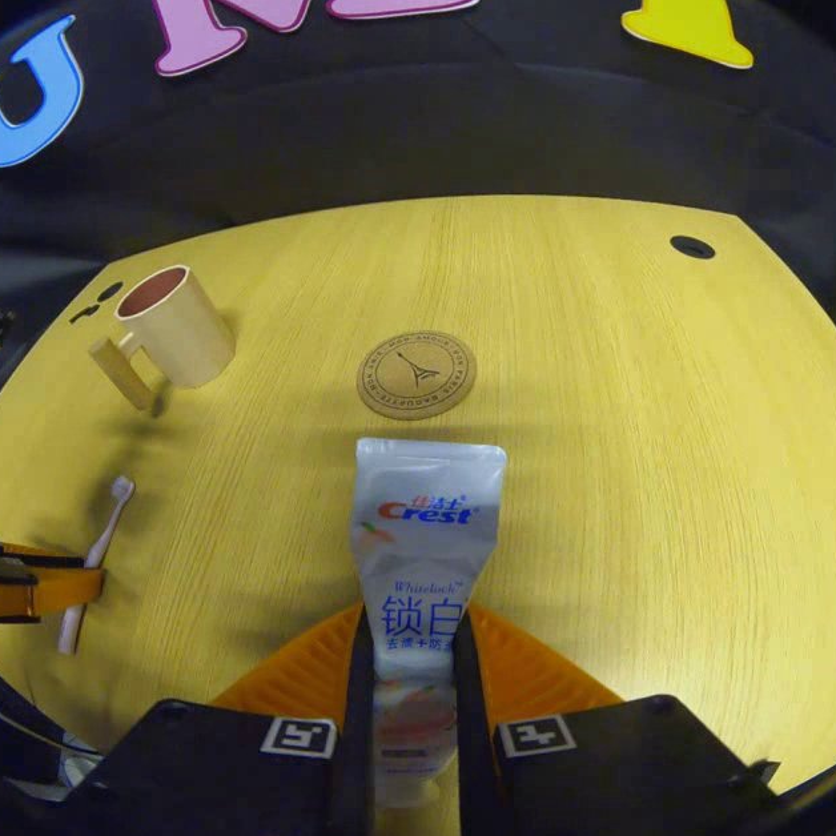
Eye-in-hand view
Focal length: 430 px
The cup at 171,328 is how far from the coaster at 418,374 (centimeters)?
20.4 centimeters.

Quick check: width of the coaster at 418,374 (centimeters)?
8.5 centimeters.

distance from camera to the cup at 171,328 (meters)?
0.298 meters.

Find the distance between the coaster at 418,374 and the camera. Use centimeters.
31.2 centimeters.

